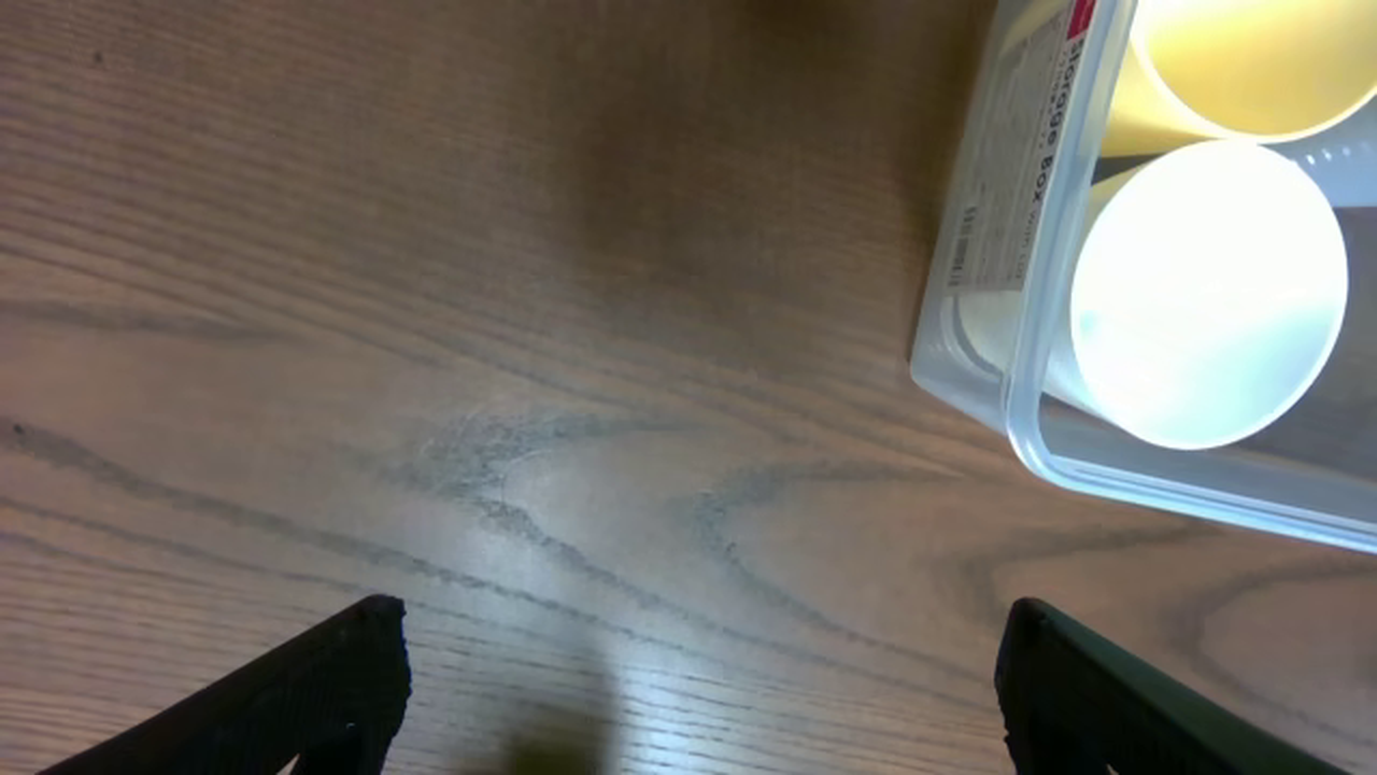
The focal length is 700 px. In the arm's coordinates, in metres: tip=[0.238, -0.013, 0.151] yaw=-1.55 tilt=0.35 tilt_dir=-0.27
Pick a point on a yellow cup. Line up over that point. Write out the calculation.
Yellow cup: at (1244, 67)
Where the gripper would land: (645, 434)
Offset right in the picture ~ 0.162 m
Offset up in the picture ~ 0.114 m
Picture right, in the arm's axes = (cos(yaw), sin(yaw)) = (cos(-1.55), sin(-1.55)) = (0.021, -1.000)
Picture up, in the arm's axes = (-sin(yaw), cos(yaw)) = (1.000, 0.021)
Move = offset right * picture right + offset up * picture up = 0.162 * (0.021, -1.000) + 0.114 * (1.000, 0.021) = (0.117, -0.160) m
Target = tip + move = (0.238, -0.013) + (0.117, -0.160) = (0.355, -0.173) m
Distance to move = sqrt(0.117**2 + (-0.160)**2) = 0.198 m
Already lined up (within 0.02 m)? 0.198 >= 0.02, so no
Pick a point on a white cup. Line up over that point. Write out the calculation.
White cup: at (1201, 319)
Where the gripper would land: (645, 434)
Offset right in the picture ~ 0.144 m
Offset up in the picture ~ 0.044 m
Picture right, in the arm's axes = (cos(yaw), sin(yaw)) = (cos(-1.55), sin(-1.55)) = (0.021, -1.000)
Picture up, in the arm's axes = (-sin(yaw), cos(yaw)) = (1.000, 0.021)
Move = offset right * picture right + offset up * picture up = 0.144 * (0.021, -1.000) + 0.044 * (1.000, 0.021) = (0.047, -0.143) m
Target = tip + move = (0.238, -0.013) + (0.047, -0.143) = (0.285, -0.156) m
Distance to move = sqrt(0.047**2 + (-0.143)**2) = 0.151 m
Already lined up (within 0.02 m)? 0.151 >= 0.02, so no
